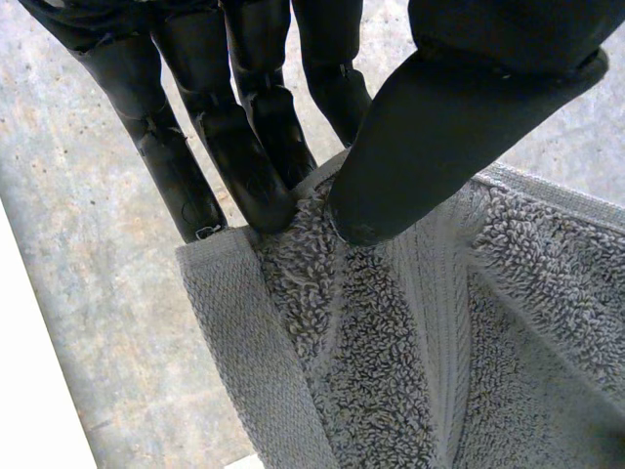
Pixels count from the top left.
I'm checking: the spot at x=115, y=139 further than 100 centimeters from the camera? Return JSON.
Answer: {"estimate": false}
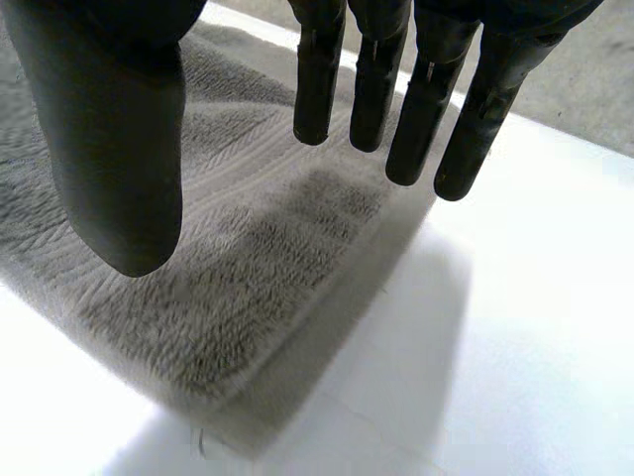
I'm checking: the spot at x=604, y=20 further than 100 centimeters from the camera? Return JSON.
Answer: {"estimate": false}
